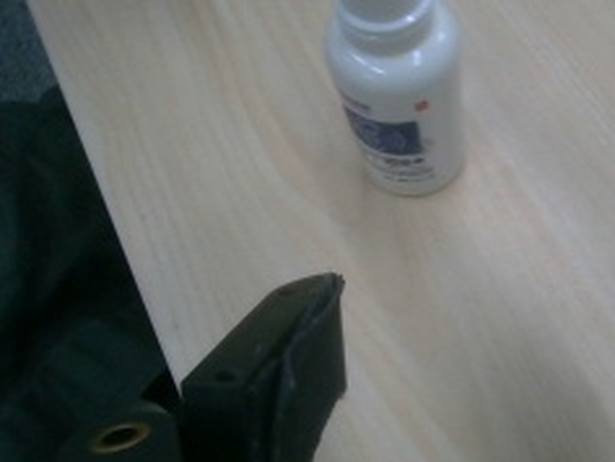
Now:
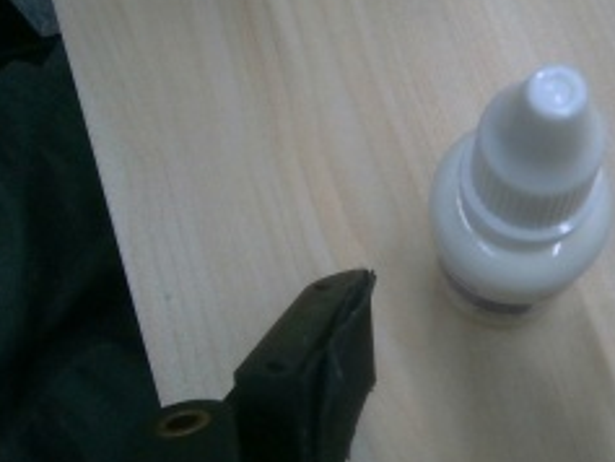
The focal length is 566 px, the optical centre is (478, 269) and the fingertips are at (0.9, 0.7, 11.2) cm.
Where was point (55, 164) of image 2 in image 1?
[38, 168]
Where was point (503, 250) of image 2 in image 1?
[374, 54]
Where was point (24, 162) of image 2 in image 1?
[13, 167]
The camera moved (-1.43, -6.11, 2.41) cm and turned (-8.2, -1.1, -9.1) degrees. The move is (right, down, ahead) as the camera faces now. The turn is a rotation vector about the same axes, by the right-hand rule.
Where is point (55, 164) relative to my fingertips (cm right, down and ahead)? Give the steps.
In image 1: (38, 168)
Lens distortion: small
Without the rotation = (38, 168) rotated by (8.2, 1.1, 9.1) degrees = (64, 13)
Shift in y = 13 - 164 = -151 px
Pixels from centre = 13 - 269 = -256 px
Depth = (focal length * move down - pixels from centre * move ahead) / shift = (566 * (-6.11) - (-256) * 2.41) / (-151) = (-3458.26 - (-616.96)) / (-151) = -2841.3 / (-151) = 18.8 cm
Right of the camera ≈ -14.2 cm
Down from the camera ≈ -3.5 cm
Offset = (right, down, depth) - fingertips = (-14.2, -3.5, 18.8) - (0.9, 0.7, 11.2) = (-15.1, -4.2, 7.6) cm
Would closing now pinch that exact spot? no
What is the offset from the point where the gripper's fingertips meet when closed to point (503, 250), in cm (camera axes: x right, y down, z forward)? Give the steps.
In image 1: (374, 54)
Lens distortion: small
Without the rotation = (374, 54) rotated by (8.2, 1.1, 9.1) degrees = (423, -58)
Shift in y = -58 - 250 = -308 px
Pixels from centre = -58 - 269 = -327 px
Depth = (focal length * move down - pixels from centre * move ahead) / shift = (566 * (-6.11) - (-327) * 2.41) / (-308) = (-3458.26 - (-788.07)) / (-308) = -2670.19 / (-308) = 8.7 cm
Right of the camera = (x - centre x) * depth / focal length = (503 - 478) * 8.7 / 566 = 0.4 cm
Down from the camera = (y - centre y) * depth / focal length = (250 - 269) * 8.7 / 566 = -0.3 cm
Offset = (right, down, depth) - fingertips = (0.4, -0.3, 8.7) - (0.9, 0.7, 11.2) = (-0.5, -1.0, -2.5) cm
Would closing now pinch that exact spot? maybe
